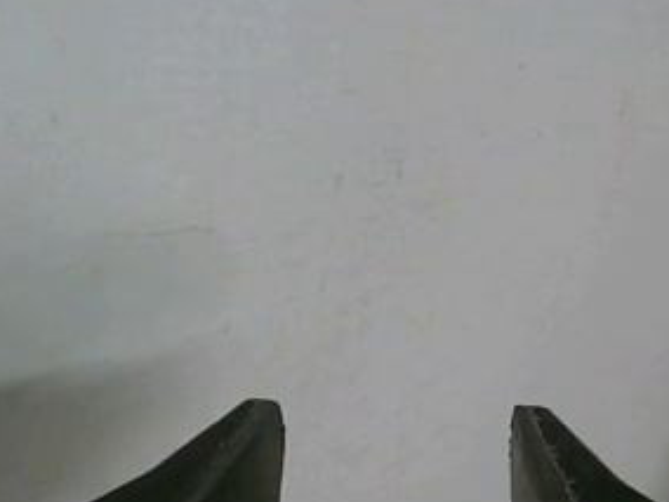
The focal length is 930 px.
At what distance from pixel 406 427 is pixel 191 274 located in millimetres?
115

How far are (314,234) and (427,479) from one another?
12.2 centimetres

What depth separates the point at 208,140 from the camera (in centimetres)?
18.7

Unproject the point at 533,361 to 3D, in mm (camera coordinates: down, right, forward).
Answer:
(42, 76, 346)

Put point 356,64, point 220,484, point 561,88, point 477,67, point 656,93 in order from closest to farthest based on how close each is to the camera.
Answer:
point 220,484 → point 356,64 → point 477,67 → point 561,88 → point 656,93

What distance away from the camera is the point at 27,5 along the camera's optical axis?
5.94 inches

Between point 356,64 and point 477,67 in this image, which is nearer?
point 356,64

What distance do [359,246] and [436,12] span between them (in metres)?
0.06

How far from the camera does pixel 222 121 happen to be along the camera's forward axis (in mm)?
189

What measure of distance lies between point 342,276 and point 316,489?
6.3 cm

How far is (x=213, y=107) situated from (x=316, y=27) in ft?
0.11

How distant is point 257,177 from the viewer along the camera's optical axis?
20.2 centimetres

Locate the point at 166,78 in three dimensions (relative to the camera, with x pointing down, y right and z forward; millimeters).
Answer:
(-31, -30, 175)

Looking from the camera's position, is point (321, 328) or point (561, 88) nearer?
point (321, 328)

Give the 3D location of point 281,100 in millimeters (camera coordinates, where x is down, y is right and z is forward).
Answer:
(-31, -11, 200)

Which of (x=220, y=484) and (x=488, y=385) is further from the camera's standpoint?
(x=488, y=385)

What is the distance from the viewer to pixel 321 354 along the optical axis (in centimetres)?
23.7

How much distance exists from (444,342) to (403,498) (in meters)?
0.05

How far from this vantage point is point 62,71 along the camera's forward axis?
6.25 inches

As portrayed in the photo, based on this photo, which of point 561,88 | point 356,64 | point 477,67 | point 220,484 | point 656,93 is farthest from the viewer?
point 656,93

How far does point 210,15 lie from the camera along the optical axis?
7.04 inches

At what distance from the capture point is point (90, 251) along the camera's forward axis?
0.567 ft

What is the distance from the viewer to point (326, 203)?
0.22 meters
